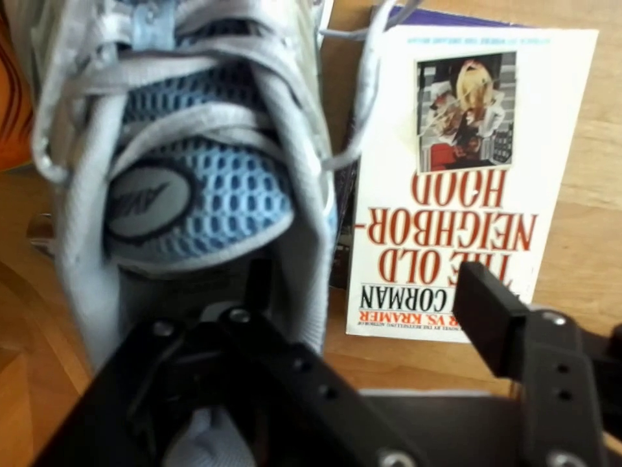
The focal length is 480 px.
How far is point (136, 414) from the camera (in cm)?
8.7
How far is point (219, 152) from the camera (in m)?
0.103
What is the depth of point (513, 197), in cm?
25.3
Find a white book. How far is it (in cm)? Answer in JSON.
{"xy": [483, 85], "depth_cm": 23.5}
